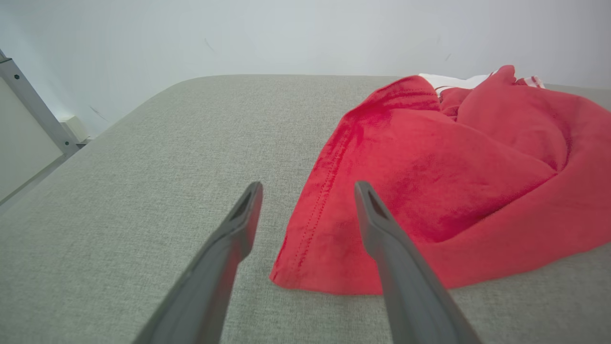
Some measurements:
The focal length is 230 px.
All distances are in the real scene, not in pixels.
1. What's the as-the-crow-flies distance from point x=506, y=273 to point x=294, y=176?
About 16.7 cm.
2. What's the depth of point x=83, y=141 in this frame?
About 73.8 cm.
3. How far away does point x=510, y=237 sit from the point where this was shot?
About 14.4 cm.
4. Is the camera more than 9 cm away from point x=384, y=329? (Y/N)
Y.
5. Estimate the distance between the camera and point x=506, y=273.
About 14.3 cm.
